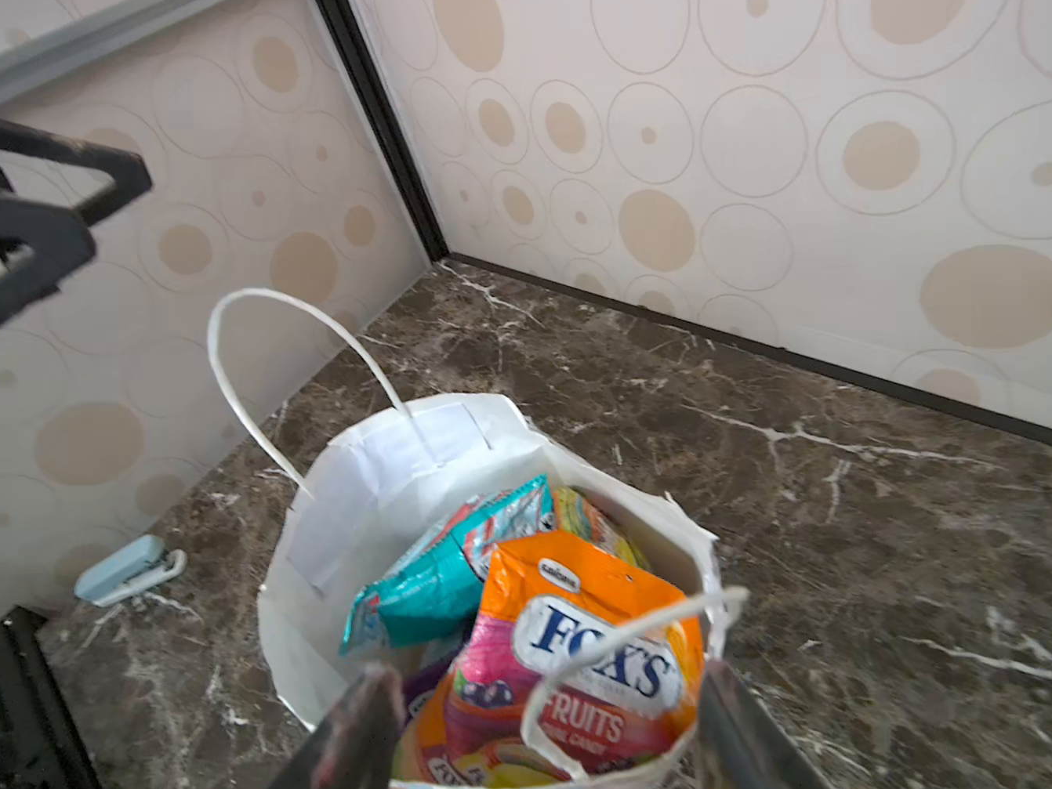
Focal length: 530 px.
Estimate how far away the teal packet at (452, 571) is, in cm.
27.4
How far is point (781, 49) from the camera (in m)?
0.440
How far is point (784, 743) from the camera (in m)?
0.075
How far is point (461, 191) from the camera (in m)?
0.828
